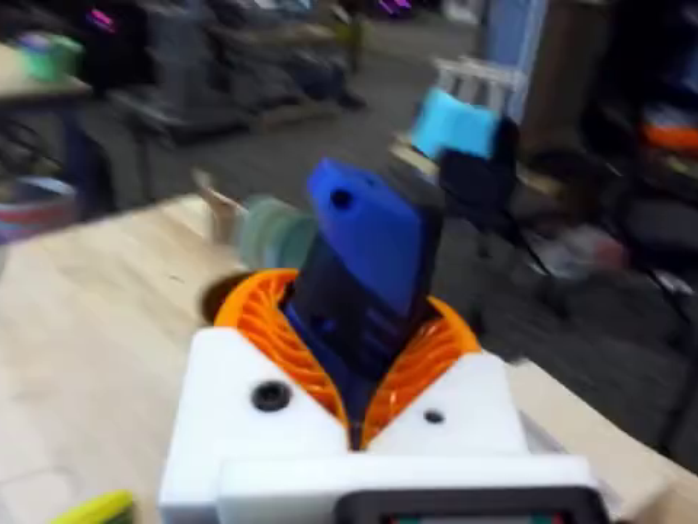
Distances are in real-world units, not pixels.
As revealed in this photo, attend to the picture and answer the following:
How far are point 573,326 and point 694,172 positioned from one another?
102.0cm

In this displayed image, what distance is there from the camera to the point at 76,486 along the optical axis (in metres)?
0.49

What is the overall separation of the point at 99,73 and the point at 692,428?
3.65 metres

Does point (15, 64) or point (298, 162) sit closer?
point (15, 64)

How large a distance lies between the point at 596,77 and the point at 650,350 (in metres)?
1.90

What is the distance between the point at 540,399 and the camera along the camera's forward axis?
22.96 inches

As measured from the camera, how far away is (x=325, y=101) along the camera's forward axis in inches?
170.89

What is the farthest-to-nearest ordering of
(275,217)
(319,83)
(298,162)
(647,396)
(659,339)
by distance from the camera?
1. (319,83)
2. (298,162)
3. (659,339)
4. (647,396)
5. (275,217)

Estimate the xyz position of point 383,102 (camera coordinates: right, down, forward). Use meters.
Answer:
(0.316, -1.481, 4.924)

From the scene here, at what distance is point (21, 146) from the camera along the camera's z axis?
6.357 ft

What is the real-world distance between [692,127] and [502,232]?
1.93 meters

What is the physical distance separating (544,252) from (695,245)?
0.77 metres

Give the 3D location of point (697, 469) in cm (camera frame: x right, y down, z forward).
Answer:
(113.4, 67.6, 174.3)

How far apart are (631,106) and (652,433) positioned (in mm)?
2343

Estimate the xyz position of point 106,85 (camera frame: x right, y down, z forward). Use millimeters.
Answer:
(-1572, -1149, 3434)

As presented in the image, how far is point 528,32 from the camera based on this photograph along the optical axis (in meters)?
3.26

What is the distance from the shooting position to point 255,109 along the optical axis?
379.6cm

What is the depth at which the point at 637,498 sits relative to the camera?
484mm

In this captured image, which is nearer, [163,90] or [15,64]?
[15,64]

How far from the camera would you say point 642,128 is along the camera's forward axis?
3.40 metres

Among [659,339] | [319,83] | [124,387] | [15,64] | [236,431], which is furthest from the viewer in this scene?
[319,83]

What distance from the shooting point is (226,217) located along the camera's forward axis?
897mm
